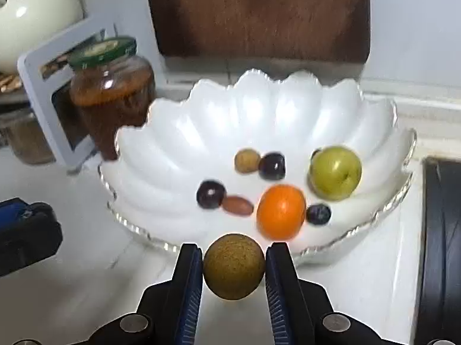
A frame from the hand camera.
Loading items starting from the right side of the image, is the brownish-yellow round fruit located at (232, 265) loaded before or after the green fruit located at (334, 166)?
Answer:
after
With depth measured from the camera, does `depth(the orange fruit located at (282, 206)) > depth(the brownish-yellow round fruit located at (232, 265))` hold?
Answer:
yes
